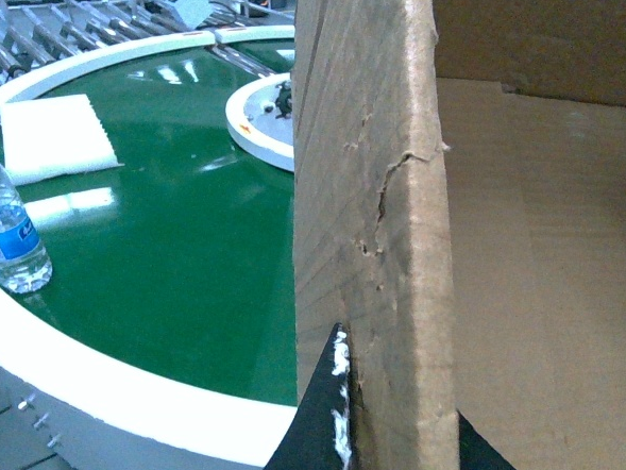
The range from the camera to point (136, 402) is 41.6 centimeters.
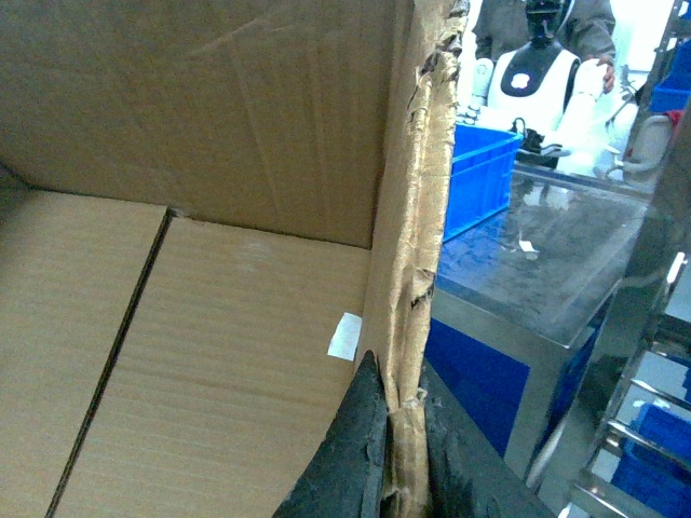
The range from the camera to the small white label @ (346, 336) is 28.5 centimeters.
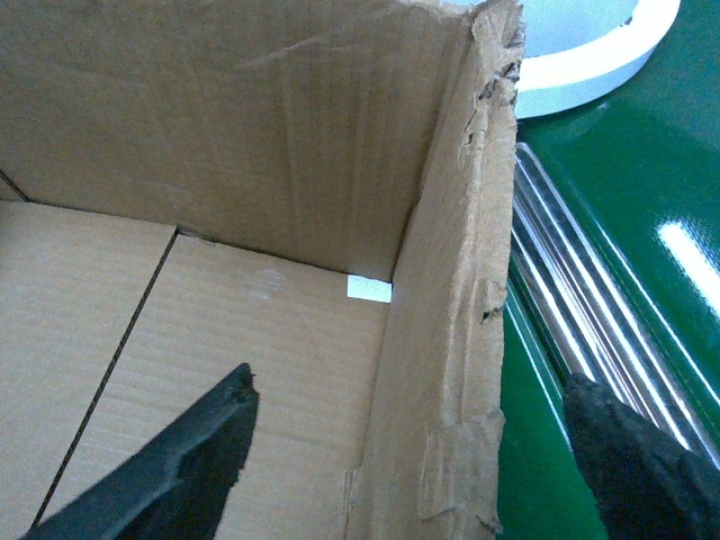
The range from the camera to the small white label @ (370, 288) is 30.0 centimeters.
